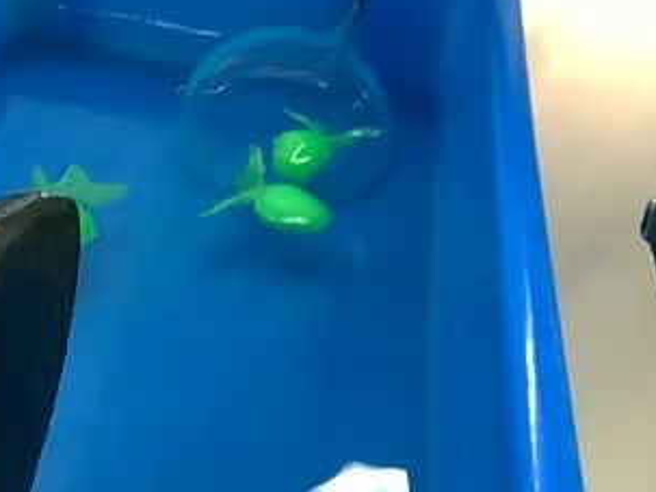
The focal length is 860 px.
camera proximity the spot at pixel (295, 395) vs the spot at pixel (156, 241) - The spot at pixel (295, 395)
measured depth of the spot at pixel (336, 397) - 0.216m
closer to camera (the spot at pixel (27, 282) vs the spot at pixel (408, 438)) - The spot at pixel (27, 282)
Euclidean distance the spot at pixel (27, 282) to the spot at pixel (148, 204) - 0.190m
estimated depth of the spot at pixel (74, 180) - 0.271m
